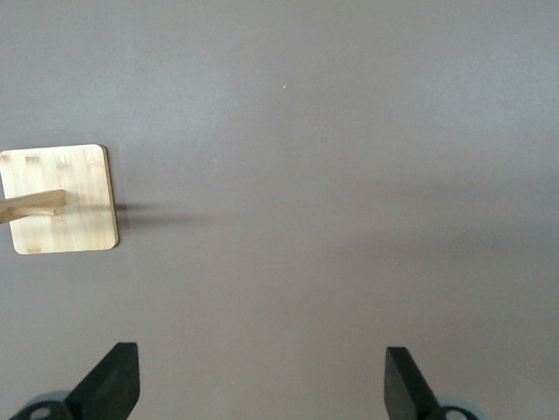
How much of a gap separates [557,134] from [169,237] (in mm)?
602

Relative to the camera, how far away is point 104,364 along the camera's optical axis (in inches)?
5.26

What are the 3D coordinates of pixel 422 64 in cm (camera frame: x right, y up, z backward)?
(20.5, 20.9, -59.6)

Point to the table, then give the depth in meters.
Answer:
[261, 391], 0.684 meters

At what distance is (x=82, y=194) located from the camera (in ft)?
2.072

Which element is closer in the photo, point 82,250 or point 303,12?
point 303,12

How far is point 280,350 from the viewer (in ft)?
2.204

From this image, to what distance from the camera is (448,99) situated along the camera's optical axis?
603 mm

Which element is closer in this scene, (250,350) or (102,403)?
(102,403)

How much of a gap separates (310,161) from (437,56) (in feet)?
0.770

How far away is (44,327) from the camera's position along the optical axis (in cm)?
67.8

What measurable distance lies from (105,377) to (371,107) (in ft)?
1.812

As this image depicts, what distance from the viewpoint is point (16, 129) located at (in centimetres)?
62.8

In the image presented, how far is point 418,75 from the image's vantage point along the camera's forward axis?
59.9cm

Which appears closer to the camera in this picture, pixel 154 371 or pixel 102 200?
pixel 102 200

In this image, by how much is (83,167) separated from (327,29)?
407 mm

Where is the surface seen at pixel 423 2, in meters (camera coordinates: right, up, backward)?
(0.203, 0.292, -0.583)

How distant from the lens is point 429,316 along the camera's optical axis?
655mm
